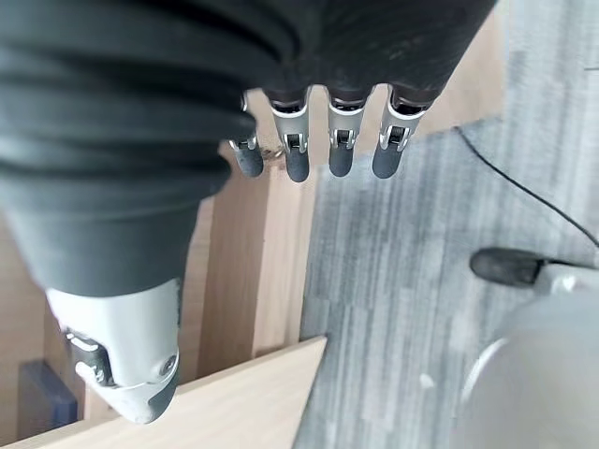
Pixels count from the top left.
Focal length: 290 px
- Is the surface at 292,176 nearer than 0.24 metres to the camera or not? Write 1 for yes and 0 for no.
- 1
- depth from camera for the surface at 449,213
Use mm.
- Roughly 607 millimetres
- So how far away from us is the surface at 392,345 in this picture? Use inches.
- Roughly 26.0 inches
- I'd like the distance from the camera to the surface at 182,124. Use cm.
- Roughly 5.0 centimetres
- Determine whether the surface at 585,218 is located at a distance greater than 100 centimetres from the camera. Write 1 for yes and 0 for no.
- 0
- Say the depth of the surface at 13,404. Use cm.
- Roughly 61.1 centimetres
